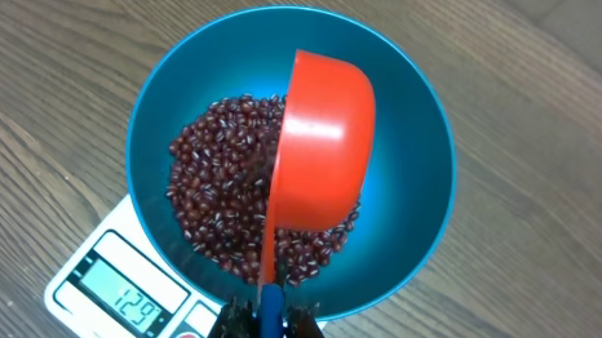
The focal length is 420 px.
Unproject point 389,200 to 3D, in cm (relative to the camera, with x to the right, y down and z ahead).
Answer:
(5.4, 2.0, 26.2)

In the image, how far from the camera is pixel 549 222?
0.34 metres

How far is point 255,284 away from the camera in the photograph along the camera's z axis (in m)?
0.23

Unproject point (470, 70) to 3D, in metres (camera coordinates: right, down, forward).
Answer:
(0.147, -0.086, 0.373)

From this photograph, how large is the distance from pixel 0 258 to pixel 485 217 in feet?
1.15

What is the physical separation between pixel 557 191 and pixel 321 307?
0.25 metres

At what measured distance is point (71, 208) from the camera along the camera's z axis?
0.920ft

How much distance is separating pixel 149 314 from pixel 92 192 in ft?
0.31

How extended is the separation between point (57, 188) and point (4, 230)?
42 mm

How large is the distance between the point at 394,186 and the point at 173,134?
0.14m

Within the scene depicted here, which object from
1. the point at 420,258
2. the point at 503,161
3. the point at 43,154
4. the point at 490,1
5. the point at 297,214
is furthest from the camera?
the point at 490,1

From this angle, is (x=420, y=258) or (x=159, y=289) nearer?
(x=420, y=258)

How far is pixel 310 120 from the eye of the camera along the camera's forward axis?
0.13 m

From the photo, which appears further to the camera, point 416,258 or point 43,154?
point 43,154

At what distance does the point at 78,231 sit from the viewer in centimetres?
27.7

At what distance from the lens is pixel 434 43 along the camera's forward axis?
0.38 m

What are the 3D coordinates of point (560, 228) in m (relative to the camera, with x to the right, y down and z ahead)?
(0.206, 0.048, 0.343)

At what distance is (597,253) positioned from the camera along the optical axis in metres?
0.34

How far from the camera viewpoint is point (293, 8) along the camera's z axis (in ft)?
0.77

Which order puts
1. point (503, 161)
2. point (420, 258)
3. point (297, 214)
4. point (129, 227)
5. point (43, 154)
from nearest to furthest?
point (297, 214), point (420, 258), point (129, 227), point (43, 154), point (503, 161)

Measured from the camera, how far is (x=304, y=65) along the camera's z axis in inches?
5.49

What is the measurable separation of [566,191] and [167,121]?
1.050 feet
